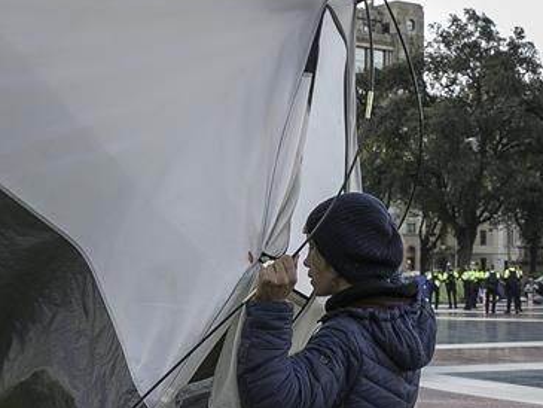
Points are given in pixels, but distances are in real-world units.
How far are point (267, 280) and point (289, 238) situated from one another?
387mm

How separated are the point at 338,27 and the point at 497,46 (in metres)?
53.3

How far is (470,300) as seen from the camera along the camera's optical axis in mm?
41649

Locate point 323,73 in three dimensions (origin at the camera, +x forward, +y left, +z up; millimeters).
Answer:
(3201, -155, 377)

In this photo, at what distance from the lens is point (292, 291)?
2.93 metres

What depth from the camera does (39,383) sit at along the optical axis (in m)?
2.71

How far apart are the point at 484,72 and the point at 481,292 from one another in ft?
37.8

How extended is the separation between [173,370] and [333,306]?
1.70ft

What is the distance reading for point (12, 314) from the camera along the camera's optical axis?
2.77 m

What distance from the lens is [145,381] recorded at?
262cm

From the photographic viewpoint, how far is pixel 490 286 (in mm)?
39816

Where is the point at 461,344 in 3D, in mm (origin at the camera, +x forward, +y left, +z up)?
(22998, -4152, -3060)

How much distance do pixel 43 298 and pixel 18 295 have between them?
0.24 ft

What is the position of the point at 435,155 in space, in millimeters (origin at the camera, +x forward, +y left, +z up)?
(51748, -7892, 2275)

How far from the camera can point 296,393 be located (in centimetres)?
261

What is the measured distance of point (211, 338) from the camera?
2.77 m

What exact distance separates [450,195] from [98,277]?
51.1m

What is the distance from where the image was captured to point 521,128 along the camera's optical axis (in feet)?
173
